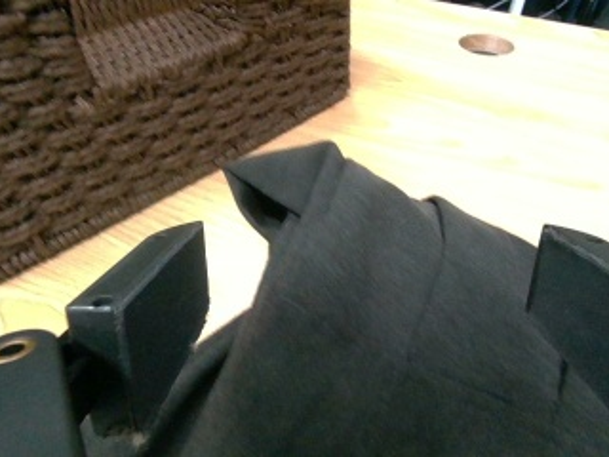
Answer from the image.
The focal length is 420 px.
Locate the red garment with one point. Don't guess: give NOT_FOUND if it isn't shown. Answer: NOT_FOUND
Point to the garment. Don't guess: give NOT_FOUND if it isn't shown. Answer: <381, 322>
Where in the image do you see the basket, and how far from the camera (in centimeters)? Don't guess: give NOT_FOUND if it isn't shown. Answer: <105, 105>, 19.3 centimetres
